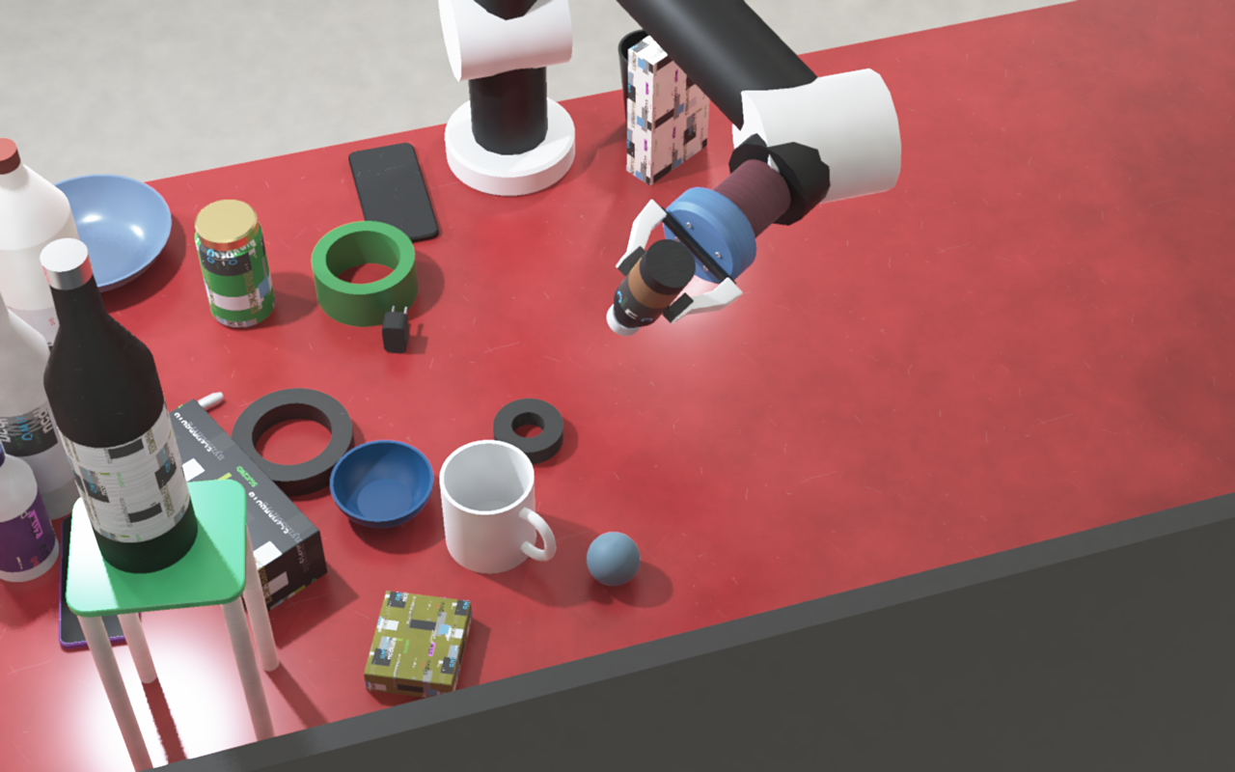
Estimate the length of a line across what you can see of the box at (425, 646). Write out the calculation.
Actual size ≈ 8.0 cm
Edge pixels: (374, 635), (463, 655)
Size in the image = √((463 − 374)² + (655 − 635)²) = 91 px
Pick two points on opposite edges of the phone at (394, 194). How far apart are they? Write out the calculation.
Actual size ≈ 7.4 cm
Edge pixels: (360, 204), (426, 186)
Size in the image = √((426 − 360)² + (204 − 186)²) = 68 px
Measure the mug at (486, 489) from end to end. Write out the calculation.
Actual size ≈ 11.9 cm
Edge pixels: (475, 442), (507, 570)
Size in the image = √((507 − 475)² + (570 − 442)²) = 132 px
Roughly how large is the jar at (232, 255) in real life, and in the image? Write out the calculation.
Actual size ≈ 13.2 cm
Edge pixels: (221, 201), (248, 325)
Size in the image = √((248 − 221)² + (325 − 201)²) = 127 px
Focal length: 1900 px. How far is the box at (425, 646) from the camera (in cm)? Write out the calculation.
Distance from the camera = focal length × actual size / size in the image = 1900 × 8.0 / 91 = 167.0 cm
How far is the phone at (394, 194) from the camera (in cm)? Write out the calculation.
Distance from the camera = focal length × actual size / size in the image = 1900 × 7.4 / 68 = 206.8 cm
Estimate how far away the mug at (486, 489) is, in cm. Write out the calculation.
Distance from the camera = focal length × actual size / size in the image = 1900 × 11.9 / 132 = 171.3 cm
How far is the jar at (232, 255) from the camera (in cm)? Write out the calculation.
Distance from the camera = focal length × actual size / size in the image = 1900 × 13.2 / 127 = 197.5 cm
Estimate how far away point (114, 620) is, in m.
1.688
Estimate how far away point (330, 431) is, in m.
1.838
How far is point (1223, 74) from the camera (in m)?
2.200
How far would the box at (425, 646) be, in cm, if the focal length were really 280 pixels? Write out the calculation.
Distance from the camera = focal length × actual size / size in the image = 280 × 8.0 / 91 = 24.6 cm
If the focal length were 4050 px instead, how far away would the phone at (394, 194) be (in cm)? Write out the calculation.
Distance from the camera = focal length × actual size / size in the image = 4050 × 7.4 / 68 = 440.7 cm
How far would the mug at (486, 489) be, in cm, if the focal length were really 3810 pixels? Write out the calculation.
Distance from the camera = focal length × actual size / size in the image = 3810 × 11.9 / 132 = 343.5 cm
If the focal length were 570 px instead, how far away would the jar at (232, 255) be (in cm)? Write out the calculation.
Distance from the camera = focal length × actual size / size in the image = 570 × 13.2 / 127 = 59.2 cm
